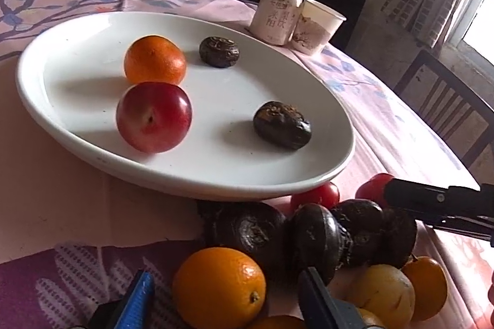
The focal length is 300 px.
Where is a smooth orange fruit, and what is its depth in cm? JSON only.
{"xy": [219, 286], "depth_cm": 10.7}
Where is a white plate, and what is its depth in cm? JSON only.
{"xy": [71, 80], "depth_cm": 18.9}
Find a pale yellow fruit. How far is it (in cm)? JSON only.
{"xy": [383, 289], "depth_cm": 13.1}
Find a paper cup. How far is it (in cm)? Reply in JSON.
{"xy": [317, 24], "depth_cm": 38.8}
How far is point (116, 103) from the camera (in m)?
0.190
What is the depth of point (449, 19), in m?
0.887
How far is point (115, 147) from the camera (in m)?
0.162
